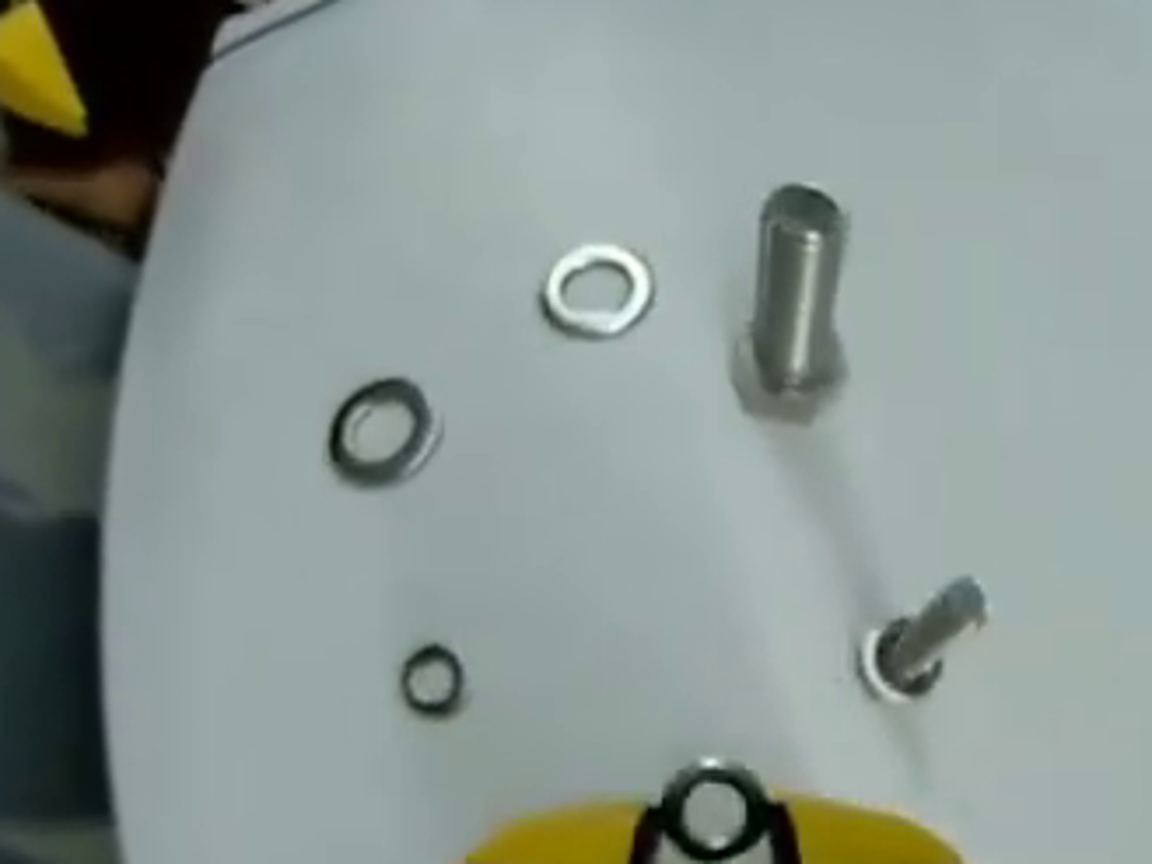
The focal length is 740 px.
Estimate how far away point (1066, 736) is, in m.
0.164
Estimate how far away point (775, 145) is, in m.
0.256
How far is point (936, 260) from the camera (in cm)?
22.9
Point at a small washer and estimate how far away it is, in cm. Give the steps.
Location: (597, 323)
Endpoints: (544, 292), (653, 292)
Apparent size = 653 - 544 = 109 px
Physical size: about 3.5 cm
Depth = focal length * physical size / apparent size = 740 * 3.5 / 109 = 23.8 cm
